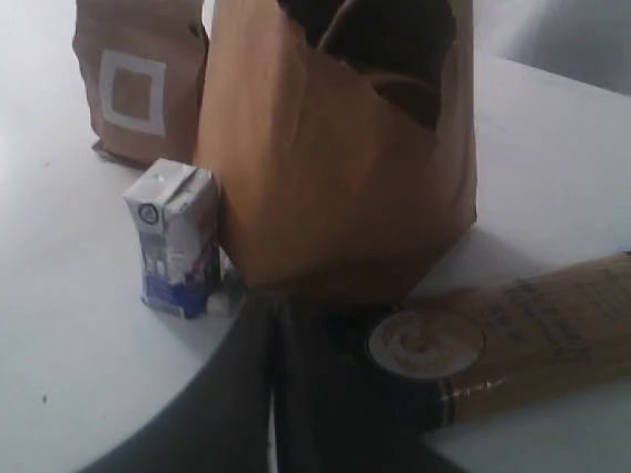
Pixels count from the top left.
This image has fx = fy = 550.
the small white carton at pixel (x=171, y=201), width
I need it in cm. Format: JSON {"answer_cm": 5.2}
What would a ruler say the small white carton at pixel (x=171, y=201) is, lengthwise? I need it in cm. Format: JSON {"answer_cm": 10.8}
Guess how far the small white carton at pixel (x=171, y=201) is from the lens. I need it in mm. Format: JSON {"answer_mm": 333}
